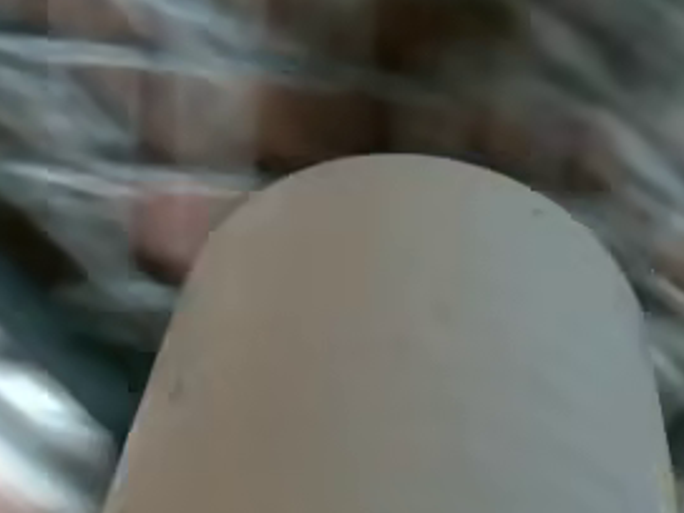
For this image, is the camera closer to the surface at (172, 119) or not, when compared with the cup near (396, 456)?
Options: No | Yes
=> No
